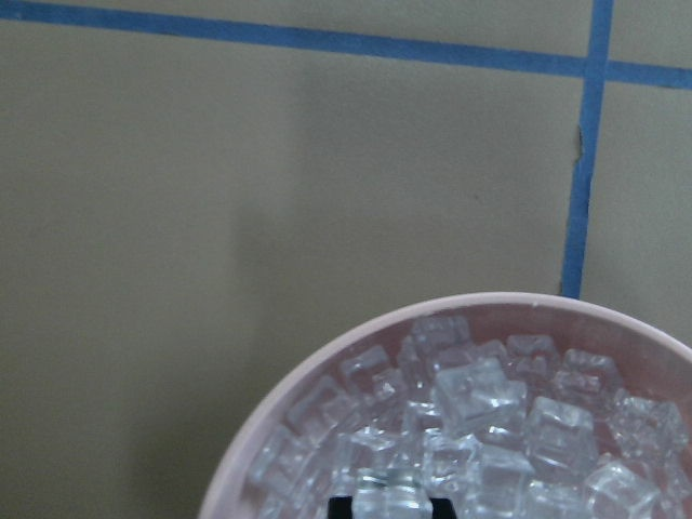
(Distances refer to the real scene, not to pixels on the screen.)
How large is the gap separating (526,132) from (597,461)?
0.500 ft

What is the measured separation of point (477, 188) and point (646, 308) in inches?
4.07

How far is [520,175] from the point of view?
0.819ft

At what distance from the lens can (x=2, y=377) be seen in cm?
25.9

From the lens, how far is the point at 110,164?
0.836ft

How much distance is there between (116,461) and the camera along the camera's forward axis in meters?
0.258

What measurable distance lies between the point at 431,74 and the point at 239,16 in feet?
0.331

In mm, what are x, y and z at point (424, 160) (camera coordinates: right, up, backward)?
(39, 49, -251)

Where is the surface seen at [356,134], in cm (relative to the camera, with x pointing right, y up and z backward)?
(0.4, 6.2, -25.1)

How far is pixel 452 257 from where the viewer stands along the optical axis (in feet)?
0.825

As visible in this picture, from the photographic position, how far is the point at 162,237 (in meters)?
0.255

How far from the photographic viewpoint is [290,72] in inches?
9.90

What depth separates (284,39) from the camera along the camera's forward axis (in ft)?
0.824

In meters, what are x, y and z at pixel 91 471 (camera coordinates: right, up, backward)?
(-0.133, -0.111, -0.259)

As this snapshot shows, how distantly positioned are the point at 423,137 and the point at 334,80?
53 mm

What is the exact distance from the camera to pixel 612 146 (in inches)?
9.77

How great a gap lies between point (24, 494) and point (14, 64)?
22.3 cm

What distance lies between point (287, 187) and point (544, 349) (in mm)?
142
